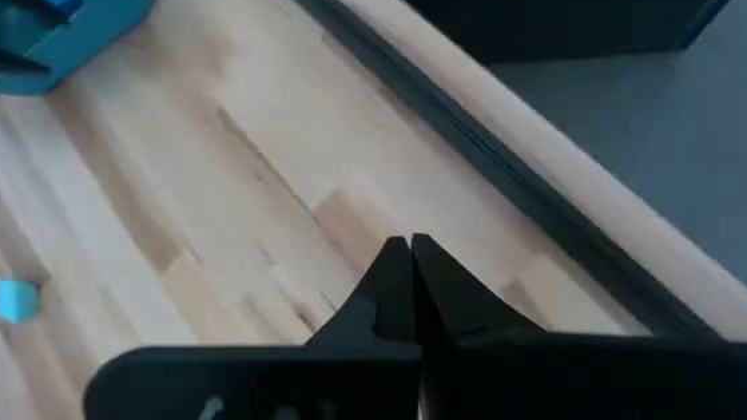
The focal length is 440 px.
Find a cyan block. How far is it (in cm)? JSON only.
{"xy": [16, 293], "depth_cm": 36.8}
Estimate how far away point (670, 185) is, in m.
0.892
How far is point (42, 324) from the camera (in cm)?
37.3
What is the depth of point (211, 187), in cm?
32.1
